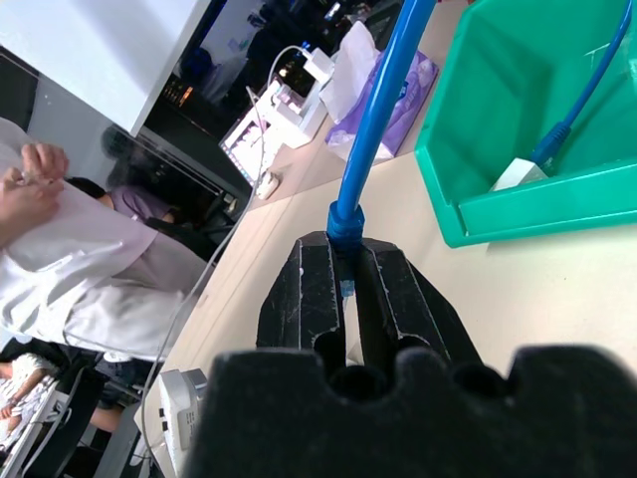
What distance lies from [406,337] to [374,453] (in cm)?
2.1

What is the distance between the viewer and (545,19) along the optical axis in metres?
0.259

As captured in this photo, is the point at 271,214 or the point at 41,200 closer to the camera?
the point at 271,214

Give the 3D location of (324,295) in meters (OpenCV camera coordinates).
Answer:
(0.002, 0.010, 0.071)

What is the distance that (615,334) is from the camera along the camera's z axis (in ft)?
0.566

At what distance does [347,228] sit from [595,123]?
0.763ft

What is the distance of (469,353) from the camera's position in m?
0.066

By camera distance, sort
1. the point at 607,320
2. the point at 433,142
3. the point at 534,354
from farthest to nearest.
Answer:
1. the point at 433,142
2. the point at 607,320
3. the point at 534,354

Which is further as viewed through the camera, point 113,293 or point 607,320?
point 113,293

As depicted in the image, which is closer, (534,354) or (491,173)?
(534,354)

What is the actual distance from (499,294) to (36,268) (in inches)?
33.87

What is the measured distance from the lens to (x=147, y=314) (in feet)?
2.725

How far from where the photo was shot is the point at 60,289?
2.614ft

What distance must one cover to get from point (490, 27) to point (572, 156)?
10.8cm

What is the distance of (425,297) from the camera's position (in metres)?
0.074

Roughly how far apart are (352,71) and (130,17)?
79.9 centimetres

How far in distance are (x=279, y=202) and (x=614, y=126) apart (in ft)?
1.428

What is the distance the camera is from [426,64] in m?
0.426

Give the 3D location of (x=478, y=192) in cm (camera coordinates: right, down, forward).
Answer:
(10.2, -2.8, 24.0)

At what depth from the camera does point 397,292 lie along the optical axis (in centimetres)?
7.4

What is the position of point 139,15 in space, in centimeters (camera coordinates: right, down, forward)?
(-41.8, -54.3, 94.7)

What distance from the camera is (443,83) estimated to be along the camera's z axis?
0.826ft

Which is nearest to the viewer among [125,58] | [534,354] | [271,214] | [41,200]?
[534,354]
